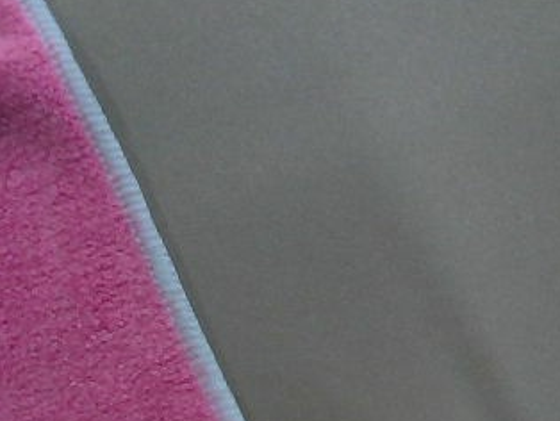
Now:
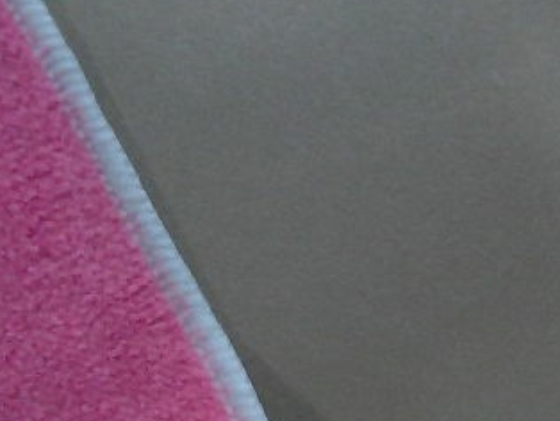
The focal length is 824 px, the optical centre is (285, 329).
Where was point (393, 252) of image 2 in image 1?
[361, 344]
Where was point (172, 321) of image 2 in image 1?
[193, 384]
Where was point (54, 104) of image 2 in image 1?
[119, 216]
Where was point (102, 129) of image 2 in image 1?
[154, 237]
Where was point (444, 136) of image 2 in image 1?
[404, 262]
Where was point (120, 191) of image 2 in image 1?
[163, 284]
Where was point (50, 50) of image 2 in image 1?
[120, 177]
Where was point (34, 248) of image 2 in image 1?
[96, 321]
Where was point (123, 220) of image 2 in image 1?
[164, 305]
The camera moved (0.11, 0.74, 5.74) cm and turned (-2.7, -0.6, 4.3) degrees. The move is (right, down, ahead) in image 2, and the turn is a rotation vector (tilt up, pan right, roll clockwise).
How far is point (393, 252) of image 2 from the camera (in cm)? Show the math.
Match in image 1: (361, 344)
Lens distortion: small
Without the rotation = (361, 344) rotated by (2.7, 0.6, -4.3) degrees = (369, 299)
Parallax in y = 299 - 252 = 47 px
Pixels from centre = 299 - 329 = -30 px
Depth = (focal length · move down - pixels from centre · move ahead) / parallax = (824 · 0.74 - (-30) · 5.74) / 47 = (609.76 - (-172.2)) / 47 = 781.96 / 47 = 16.6 cm
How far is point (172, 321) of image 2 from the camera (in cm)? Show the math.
Match in image 1: (193, 384)
Lens distortion: small
Without the rotation = (193, 384) rotated by (2.7, 0.6, -4.3) degrees = (205, 351)
Parallax in x = 205 - 172 = 33 px
Pixels from centre = 205 - 285 = -80 px
Depth = (focal length · move right - pixels from centre · move ahead) / parallax = (824 · 0.11 - (-80) · 5.74) / 33 = (90.64 - (-459.2)) / 33 = 549.84 / 33 = 16.7 cm
